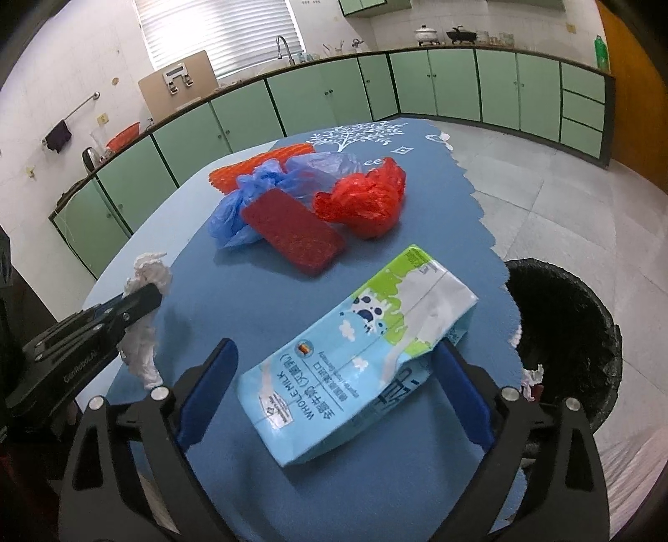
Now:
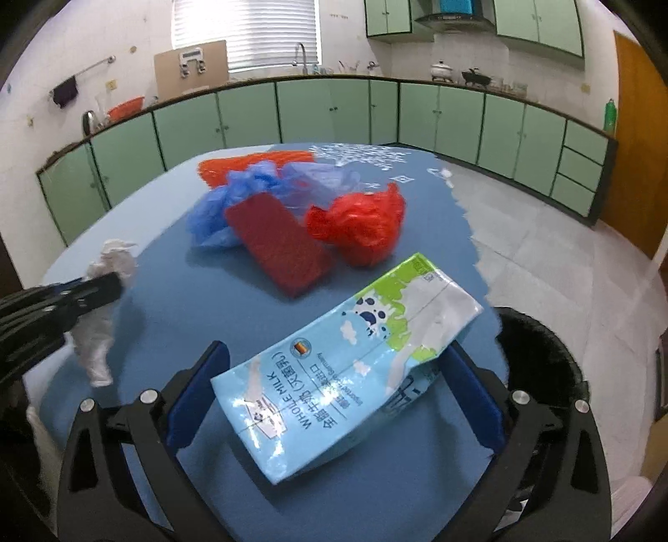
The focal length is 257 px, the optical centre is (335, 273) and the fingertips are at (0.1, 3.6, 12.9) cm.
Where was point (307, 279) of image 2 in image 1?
[324, 257]
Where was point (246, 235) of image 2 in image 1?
[263, 230]
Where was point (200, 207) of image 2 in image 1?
[218, 213]
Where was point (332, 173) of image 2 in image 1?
[331, 160]
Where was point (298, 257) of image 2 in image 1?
[312, 241]
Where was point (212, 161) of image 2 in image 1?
[221, 170]
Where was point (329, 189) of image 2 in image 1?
[330, 174]
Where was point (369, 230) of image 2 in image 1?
[370, 205]
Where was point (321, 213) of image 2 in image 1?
[326, 197]
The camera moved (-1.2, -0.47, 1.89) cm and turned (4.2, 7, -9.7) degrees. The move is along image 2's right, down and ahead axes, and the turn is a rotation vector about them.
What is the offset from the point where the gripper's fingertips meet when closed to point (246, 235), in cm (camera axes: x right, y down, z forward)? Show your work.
Same point in image 1: (263, 230)
Lens distortion: too large to triangulate
Estimated depth ≈ 17.1 cm
Right of the camera ≈ -6.3 cm
Down from the camera ≈ -2.7 cm
From the fingertips = (right, down, depth) - fingertips = (-6.3, -2.7, 17.1) - (0.1, 3.6, 12.9) = (-6.4, -6.3, 4.2) cm
Between the fingers? no
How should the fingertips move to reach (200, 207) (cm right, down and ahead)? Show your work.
Same point in image 1: (218, 213)
Lens distortion: too large to triangulate
Estimated depth ≈ 19.3 cm
Right of the camera ≈ -11.6 cm
Down from the camera ≈ -5.7 cm
From the fingertips = (right, down, depth) - fingertips = (-11.6, -5.7, 19.3) - (0.1, 3.6, 12.9) = (-11.7, -9.3, 6.4) cm
Between the fingers? no
